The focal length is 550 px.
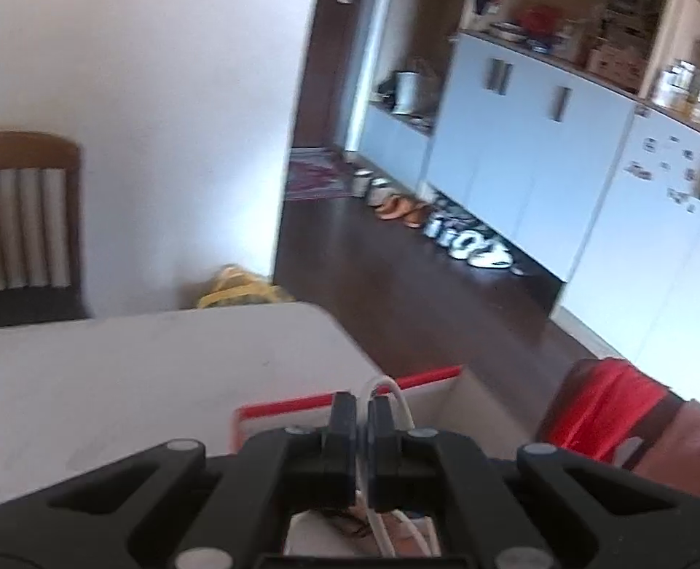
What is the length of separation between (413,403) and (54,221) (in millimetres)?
940

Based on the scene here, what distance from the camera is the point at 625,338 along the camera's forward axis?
184.7 cm

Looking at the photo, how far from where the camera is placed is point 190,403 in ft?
1.663

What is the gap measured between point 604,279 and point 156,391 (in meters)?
1.811

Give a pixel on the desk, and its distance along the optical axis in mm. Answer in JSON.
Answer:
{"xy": [13, 388], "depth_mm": 460}

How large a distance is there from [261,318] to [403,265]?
5.633 feet

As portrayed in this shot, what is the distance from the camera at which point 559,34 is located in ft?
7.156

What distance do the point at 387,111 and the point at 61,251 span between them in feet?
7.226

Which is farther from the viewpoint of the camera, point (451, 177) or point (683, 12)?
point (451, 177)

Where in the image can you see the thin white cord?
(404,405)

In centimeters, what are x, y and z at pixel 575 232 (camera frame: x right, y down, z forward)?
(88.2, -20.4, 199.0)

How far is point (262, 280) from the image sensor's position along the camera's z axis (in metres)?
1.499

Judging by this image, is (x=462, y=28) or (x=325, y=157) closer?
(x=462, y=28)

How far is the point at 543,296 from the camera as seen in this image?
2259 mm

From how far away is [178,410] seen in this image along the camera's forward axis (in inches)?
19.50

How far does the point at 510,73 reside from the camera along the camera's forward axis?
2.122 m

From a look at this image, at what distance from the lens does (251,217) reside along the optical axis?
1.417 meters

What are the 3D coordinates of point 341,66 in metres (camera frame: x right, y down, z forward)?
(-0.058, -1.282, 3.023)

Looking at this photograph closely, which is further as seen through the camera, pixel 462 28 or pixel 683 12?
pixel 462 28
